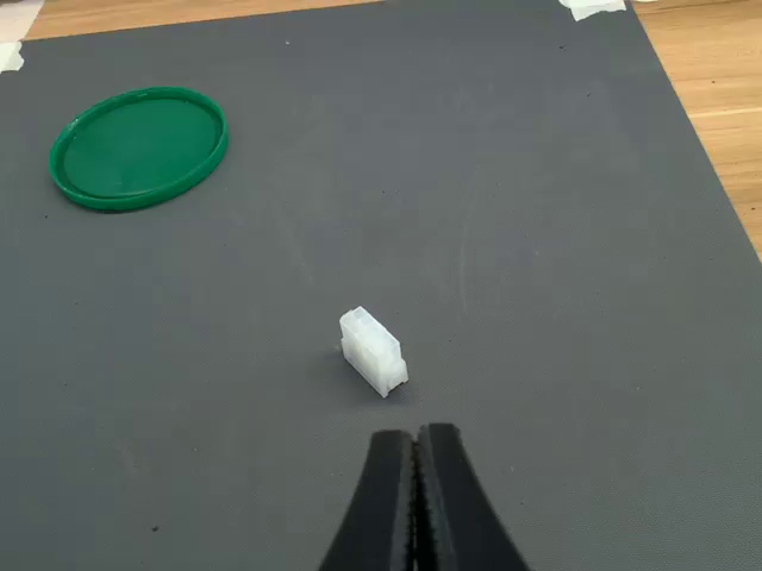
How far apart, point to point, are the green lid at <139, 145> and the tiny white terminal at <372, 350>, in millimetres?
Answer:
around 181 millimetres
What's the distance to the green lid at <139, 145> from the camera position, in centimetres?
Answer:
around 35.6 centimetres
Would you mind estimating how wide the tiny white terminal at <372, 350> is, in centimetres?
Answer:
around 3.3 centimetres
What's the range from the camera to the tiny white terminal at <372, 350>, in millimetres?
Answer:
around 251 millimetres
